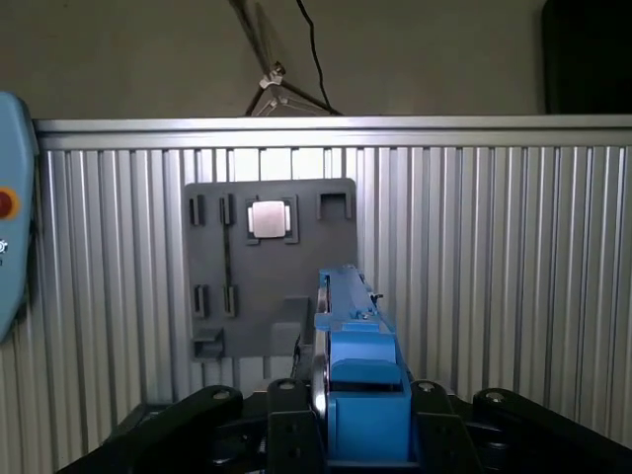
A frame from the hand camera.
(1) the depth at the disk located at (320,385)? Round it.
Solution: 12 cm
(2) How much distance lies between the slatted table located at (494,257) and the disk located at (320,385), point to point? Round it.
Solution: 42 cm
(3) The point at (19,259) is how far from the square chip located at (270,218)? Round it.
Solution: 29 cm
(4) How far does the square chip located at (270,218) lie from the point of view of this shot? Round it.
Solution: 46 cm
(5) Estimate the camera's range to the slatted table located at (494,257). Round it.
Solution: 48 cm
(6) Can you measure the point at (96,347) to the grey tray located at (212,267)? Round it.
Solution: 18 cm
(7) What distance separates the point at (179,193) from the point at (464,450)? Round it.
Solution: 45 cm
